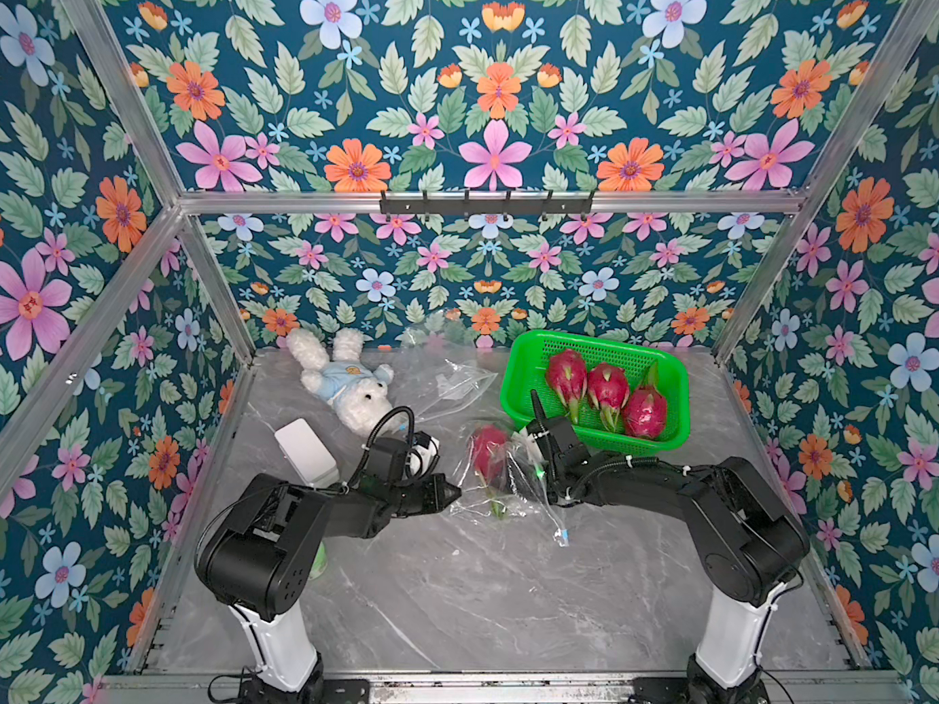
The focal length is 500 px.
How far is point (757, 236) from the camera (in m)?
1.022
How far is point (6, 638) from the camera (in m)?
0.622
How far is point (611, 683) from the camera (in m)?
0.778
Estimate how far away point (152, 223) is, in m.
0.888
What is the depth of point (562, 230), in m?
1.015
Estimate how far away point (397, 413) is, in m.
0.801
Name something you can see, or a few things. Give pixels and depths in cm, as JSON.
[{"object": "black hook rail", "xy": [424, 205], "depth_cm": 92.7}, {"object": "white plush bear toy", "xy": [340, 375], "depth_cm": 105.4}]
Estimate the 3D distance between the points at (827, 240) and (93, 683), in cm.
145.1
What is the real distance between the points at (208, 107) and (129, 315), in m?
0.373
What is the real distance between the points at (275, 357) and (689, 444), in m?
0.953
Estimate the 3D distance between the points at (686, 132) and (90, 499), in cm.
114.3
